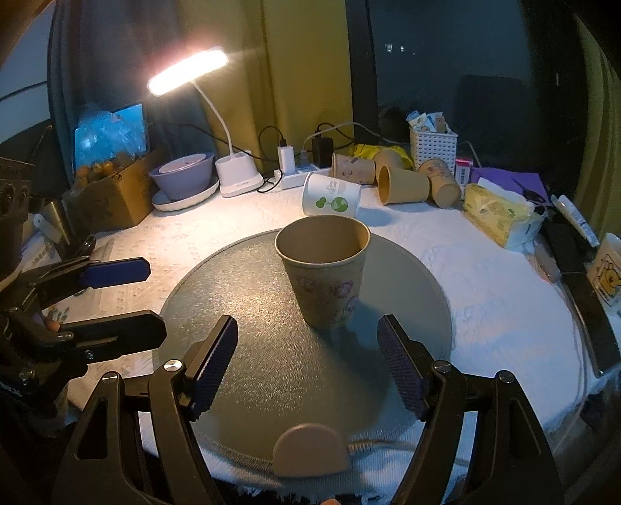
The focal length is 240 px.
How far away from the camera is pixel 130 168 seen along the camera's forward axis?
40.6 centimetres

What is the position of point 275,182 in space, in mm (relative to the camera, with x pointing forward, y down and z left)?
(537, -165, 74)

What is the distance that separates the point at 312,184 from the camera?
0.35 m

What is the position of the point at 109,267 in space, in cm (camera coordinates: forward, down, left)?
(13.3, 1.1, 14.9)

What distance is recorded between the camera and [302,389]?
168mm

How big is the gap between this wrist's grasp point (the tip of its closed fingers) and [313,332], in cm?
9.0

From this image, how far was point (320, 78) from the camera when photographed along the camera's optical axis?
423mm

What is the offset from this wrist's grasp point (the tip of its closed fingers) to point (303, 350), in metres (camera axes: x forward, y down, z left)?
(0.068, 0.048, 0.005)

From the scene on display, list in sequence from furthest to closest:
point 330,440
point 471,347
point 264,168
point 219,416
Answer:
1. point 264,168
2. point 471,347
3. point 219,416
4. point 330,440

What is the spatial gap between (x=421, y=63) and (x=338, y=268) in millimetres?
680

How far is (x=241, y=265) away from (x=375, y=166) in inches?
13.07

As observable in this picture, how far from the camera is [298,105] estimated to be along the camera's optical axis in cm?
46.7

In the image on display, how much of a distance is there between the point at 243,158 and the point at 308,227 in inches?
15.52

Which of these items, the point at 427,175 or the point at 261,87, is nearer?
the point at 427,175

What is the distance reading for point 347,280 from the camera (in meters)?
0.17

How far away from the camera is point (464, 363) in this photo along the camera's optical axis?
16.2 centimetres

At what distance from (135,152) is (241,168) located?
0.975ft

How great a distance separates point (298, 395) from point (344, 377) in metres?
0.04

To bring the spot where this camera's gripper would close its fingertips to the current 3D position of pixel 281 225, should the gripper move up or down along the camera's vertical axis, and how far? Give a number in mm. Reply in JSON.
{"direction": "up", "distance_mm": 82}

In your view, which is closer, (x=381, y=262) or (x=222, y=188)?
(x=381, y=262)

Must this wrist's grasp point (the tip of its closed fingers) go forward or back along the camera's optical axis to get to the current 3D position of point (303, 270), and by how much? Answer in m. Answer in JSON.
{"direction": "forward", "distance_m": 0.034}

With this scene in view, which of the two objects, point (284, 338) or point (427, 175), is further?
point (427, 175)

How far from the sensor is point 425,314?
209mm

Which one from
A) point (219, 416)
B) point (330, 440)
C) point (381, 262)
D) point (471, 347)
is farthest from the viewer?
point (381, 262)

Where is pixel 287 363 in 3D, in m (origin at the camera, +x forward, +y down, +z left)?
(0.188, 0.093, 0.018)

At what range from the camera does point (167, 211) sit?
0.47 m

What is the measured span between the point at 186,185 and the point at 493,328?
587 millimetres
